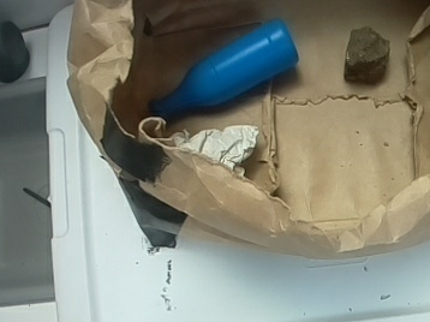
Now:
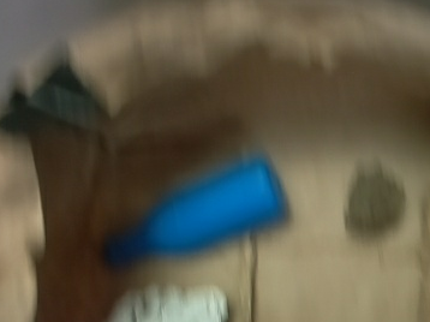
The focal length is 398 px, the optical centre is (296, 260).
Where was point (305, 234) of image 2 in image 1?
[313, 89]
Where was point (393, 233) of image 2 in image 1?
[383, 83]
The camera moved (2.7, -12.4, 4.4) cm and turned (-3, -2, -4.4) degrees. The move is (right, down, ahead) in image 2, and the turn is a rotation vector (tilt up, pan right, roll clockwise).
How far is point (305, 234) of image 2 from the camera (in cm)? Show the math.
In image 1: (313, 89)
Lens distortion: small
Without the rotation = (313, 89) rotated by (3, 2, 4.4) degrees = (342, 66)
Shift in y = 66 − 234 = -168 px
Pixels from centre = 66 − 260 = -194 px
Depth = (focal length × move down − pixels from centre × move ahead) / shift = (398 × (-12.4) − (-194) × 4.4) / (-168) = (-4935.2 − (-853.6)) / (-168) = -4081.6 / (-168) = 24.3 cm
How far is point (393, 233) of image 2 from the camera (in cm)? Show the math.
In image 1: (383, 83)
Lens distortion: small
Without the rotation = (383, 83) rotated by (3, 2, 4.4) degrees = (415, 64)
Shift in y = 64 − 233 = -169 px
Pixels from centre = 64 − 260 = -196 px
Depth = (focal length × move down − pixels from centre × move ahead) / shift = (398 × (-12.4) − (-196) × 4.4) / (-169) = (-4935.2 − (-862.4)) / (-169) = -4072.8 / (-169) = 24.1 cm
